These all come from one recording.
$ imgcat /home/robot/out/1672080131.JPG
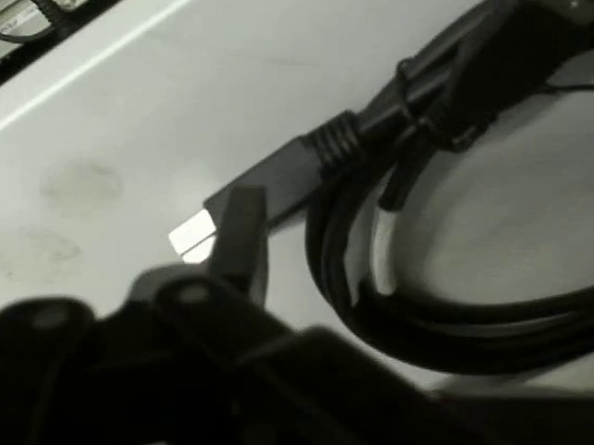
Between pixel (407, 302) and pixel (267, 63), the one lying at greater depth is pixel (407, 302).
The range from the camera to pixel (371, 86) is 172mm.
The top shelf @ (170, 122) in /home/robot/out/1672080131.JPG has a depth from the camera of 173mm.
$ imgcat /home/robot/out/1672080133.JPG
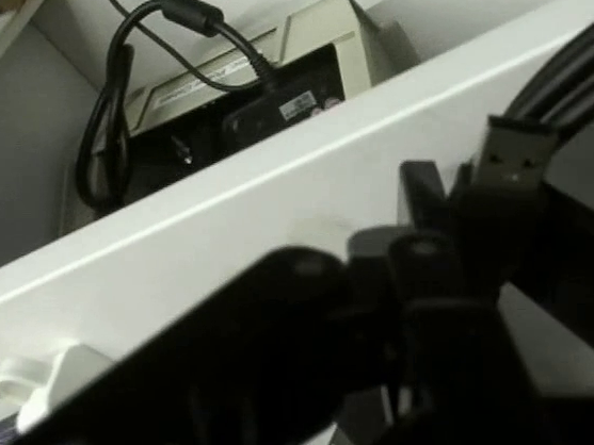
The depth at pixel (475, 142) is 171mm.
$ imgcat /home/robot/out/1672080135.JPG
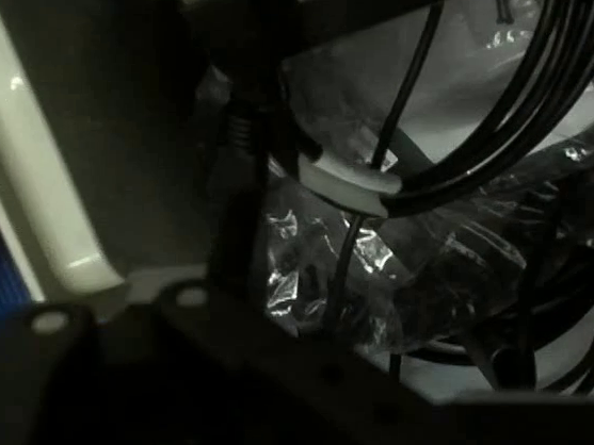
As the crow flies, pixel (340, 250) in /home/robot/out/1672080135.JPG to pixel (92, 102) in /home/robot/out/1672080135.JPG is 111mm.
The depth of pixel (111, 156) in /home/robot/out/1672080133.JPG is 445mm.
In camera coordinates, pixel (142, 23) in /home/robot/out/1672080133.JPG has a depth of 466mm.
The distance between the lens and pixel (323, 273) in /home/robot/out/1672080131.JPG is 199mm.
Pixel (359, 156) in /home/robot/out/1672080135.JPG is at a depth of 304mm.
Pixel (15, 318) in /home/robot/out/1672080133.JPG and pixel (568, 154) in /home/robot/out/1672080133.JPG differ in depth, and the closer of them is pixel (568, 154) in /home/robot/out/1672080133.JPG.
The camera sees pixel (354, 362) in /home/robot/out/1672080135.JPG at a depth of 93mm.
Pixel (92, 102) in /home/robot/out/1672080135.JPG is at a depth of 221mm.
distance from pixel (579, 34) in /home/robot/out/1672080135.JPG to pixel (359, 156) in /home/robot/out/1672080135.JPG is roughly 99mm
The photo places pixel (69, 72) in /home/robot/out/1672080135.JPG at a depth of 215mm.
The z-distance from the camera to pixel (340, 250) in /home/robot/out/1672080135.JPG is 292mm.
